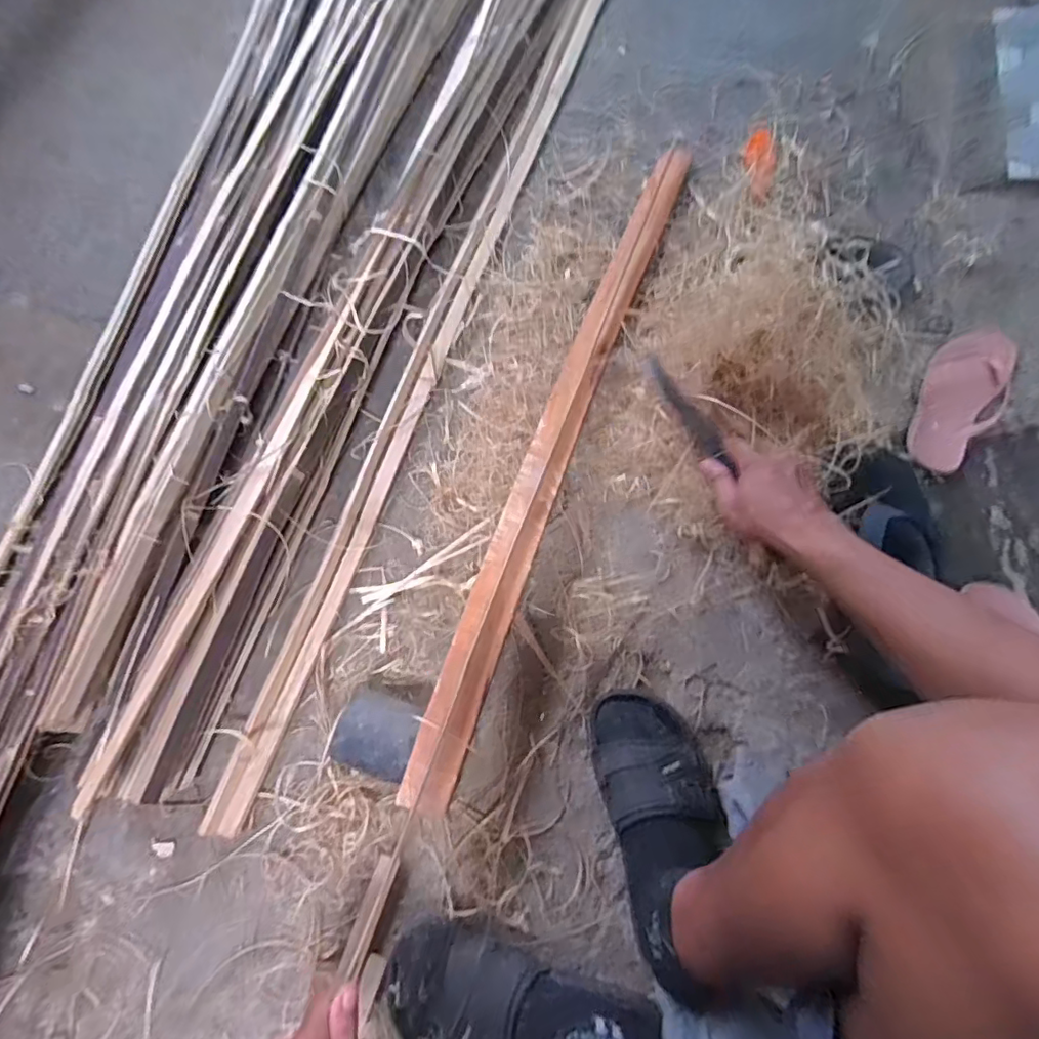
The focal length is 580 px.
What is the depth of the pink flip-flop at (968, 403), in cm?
74.5
